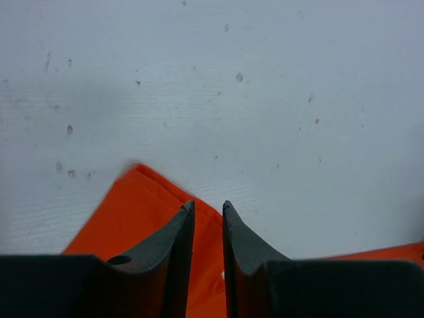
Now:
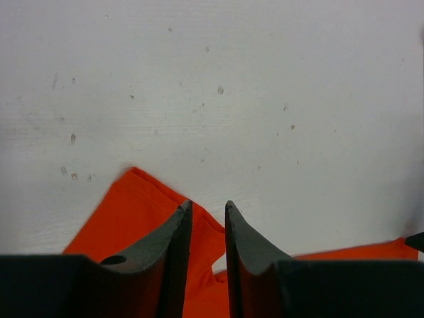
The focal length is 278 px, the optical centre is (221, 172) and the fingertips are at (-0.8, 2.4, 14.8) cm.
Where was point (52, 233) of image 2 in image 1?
[47, 236]
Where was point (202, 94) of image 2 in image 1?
[218, 82]
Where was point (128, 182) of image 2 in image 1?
[132, 181]
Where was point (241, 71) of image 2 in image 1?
[263, 55]
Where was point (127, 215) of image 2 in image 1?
[130, 217]
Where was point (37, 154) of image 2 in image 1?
[28, 147]
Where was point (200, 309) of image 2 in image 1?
[209, 314]
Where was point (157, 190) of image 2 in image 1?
[164, 190]
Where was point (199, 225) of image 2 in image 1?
[211, 228]
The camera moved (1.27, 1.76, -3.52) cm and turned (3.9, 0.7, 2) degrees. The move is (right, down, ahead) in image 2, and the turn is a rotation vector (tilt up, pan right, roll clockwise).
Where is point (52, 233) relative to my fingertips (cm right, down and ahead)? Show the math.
Match in image 1: (47, 236)
Lens distortion: small
Corrected for the turn = (47, 236) rotated by (-3.9, -0.7, -2) degrees = (42, 263)
Disparity in y = 263 − 233 = 30 px
Pixels from centre = 263 − 172 = 91 px
Depth = (focal length × move down − pixels from centre × move ahead) / disparity = (278 × 1.76 − 91 × (-3.52)) / 30 = (489.28 − (-320.32)) / 30 = 809.6 / 30 = 27.0 cm
Right of the camera ≈ -16.6 cm
Down from the camera ≈ 6.0 cm
From the fingertips = (right, down, depth) − fingertips = (-16.6, 6.0, 27.0) − (-0.8, 2.4, 14.8) = (-15.8, 3.6, 12.2) cm
Is that point where the fingertips would close? no
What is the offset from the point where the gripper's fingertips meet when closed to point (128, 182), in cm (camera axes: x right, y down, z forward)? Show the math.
Match in image 1: (132, 181)
Lens distortion: small
Corrected for the turn = (132, 181) rotated by (-3.9, -0.7, -2) degrees = (128, 203)
Disparity in y = 203 − 182 = 21 px
Pixels from centre = 203 − 172 = 31 px
Depth = (focal length × move down − pixels from centre × move ahead) / disparity = (278 × 1.76 − 31 × (-3.52)) / 21 = (489.28 − (-109.12)) / 21 = 598.4 / 21 = 28.5 cm
Right of the camera = (x − centre x) × depth / focal length = (128 − 221) × 28.5 / 278 = -9.5 cm
Down from the camera = (y − centre y) × depth / focal length = (182 − 172) × 28.5 / 278 = 1.0 cm
From the fingertips = (right, down, depth) − fingertips = (-9.5, 1.0, 28.5) − (-0.8, 2.4, 14.8) = (-8.7, -1.4, 13.7) cm
Is that point where the fingertips would close? no
